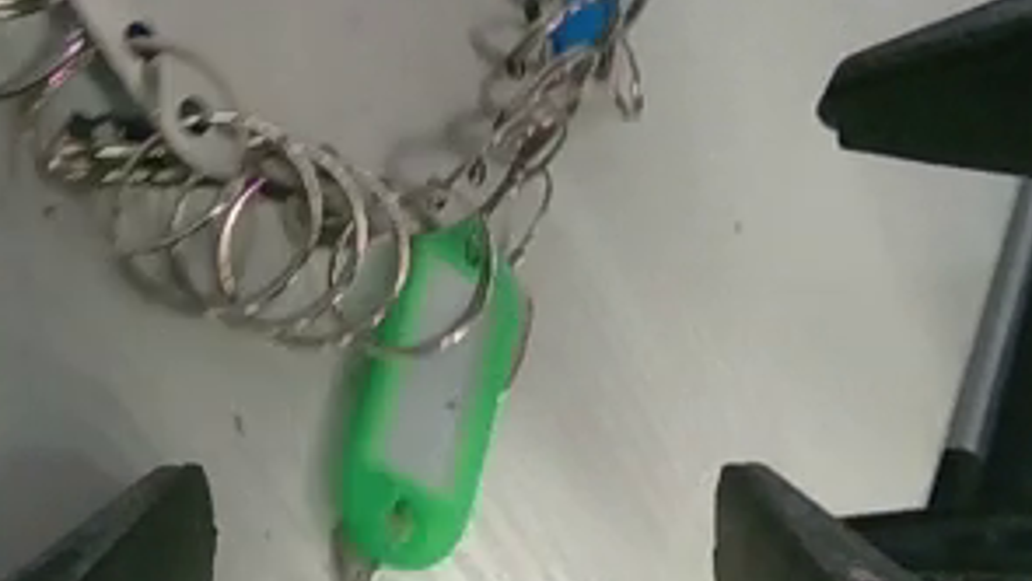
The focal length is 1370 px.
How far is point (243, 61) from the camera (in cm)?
16.0
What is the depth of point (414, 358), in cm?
18.0
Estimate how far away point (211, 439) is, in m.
0.154
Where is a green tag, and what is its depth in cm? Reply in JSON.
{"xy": [428, 407], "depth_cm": 18.1}
